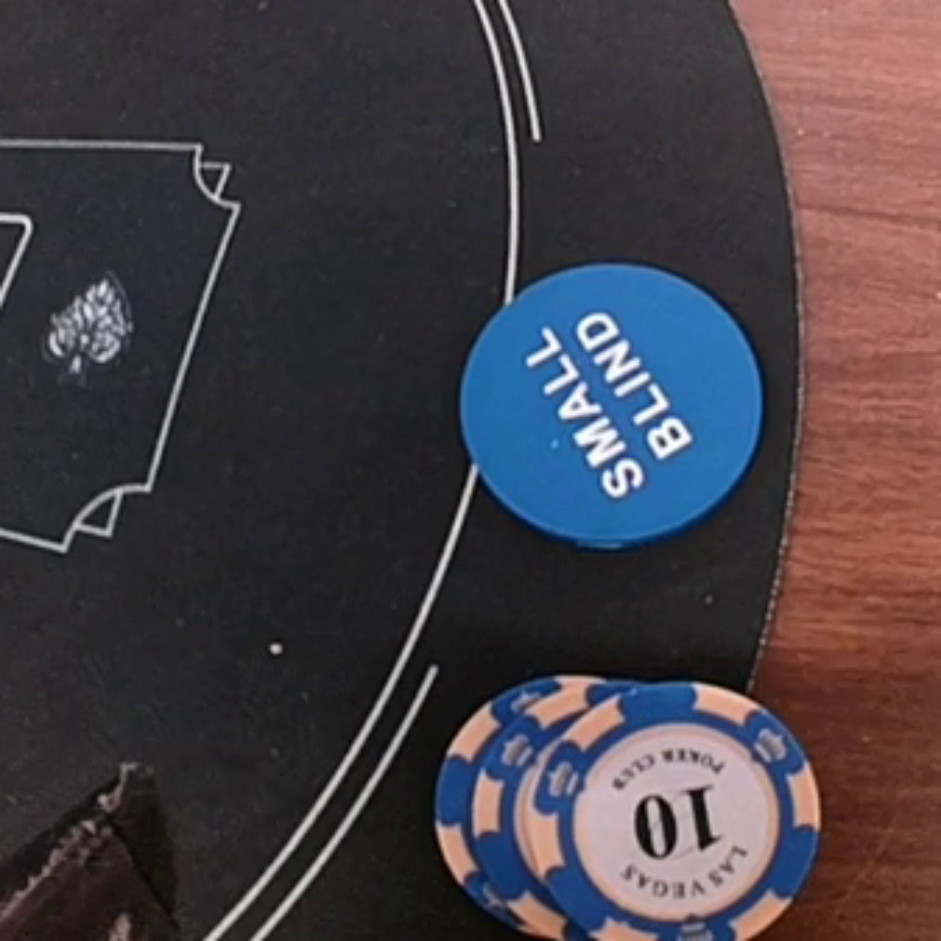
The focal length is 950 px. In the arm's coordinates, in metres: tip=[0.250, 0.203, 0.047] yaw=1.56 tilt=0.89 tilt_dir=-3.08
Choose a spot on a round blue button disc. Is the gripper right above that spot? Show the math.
Round blue button disc: pixel (615, 381)
Spot straight below the gripper: (597, 828)
Gap right in the picture: about 0.004 m
Gap up in the picture: about 0.070 m
Picture right, in the arm's axes = (cos(yaw), sin(yaw)) = (cos(1.56), sin(1.56)) = (0.011, 1.000)
Picture up, in the arm's axes = (-sin(yaw), cos(yaw)) = (-1.000, 0.011)
Move = gap right * picture right + gap up * picture up = 0.004 * (0.011, 1.000) + 0.070 * (-1.000, 0.011) = (-0.070, 0.005) m
New position = tip + move = (0.250, 0.203) + (-0.070, 0.005) = (0.180, 0.208) m
Distance to move = sqrt((-0.070)^2 + 0.005^2) = 0.070 m
Lined up (within 0.02 m)? 0.070 >= 0.02, so no
